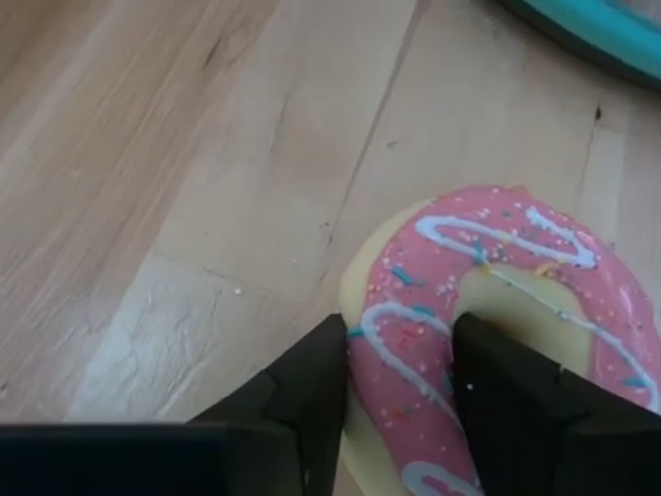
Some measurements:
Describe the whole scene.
A black two-fingered gripper has its fingers on either side of one part of a pink-iced doughnut, which is decorated with white squiggles and coloured sprinkles. The doughnut is over a light wooden surface with visible grain and small marks. Part of a teal object with a curved dark edge shows in the top right corner.
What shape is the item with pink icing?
A ring with a central hole
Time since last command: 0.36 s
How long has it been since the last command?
It has been 0.36 s since the last command.
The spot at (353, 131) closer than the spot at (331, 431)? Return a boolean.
false
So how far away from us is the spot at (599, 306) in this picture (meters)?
approximately 0.096 m
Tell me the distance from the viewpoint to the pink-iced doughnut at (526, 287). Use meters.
approximately 0.097 m
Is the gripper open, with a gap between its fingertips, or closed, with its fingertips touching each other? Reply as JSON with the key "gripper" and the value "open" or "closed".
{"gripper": "open"}
